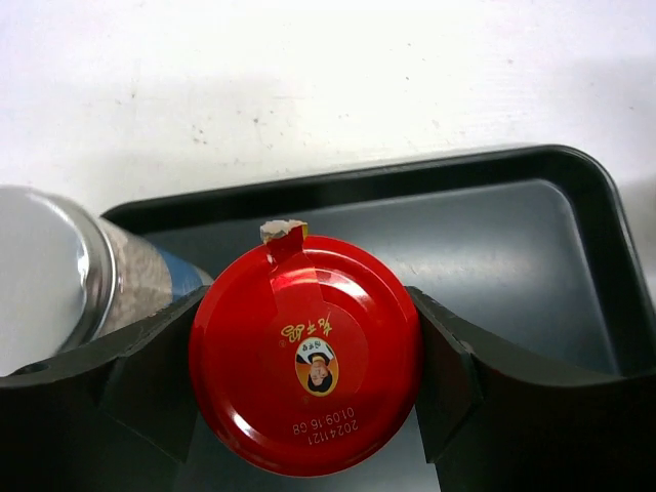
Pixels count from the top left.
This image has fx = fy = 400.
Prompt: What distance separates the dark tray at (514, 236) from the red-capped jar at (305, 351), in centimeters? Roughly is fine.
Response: around 21 centimeters

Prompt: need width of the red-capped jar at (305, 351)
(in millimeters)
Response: around 64 millimeters

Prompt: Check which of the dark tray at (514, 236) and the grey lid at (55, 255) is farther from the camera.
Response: the dark tray

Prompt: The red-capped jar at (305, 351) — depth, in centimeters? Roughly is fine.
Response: around 11 centimeters

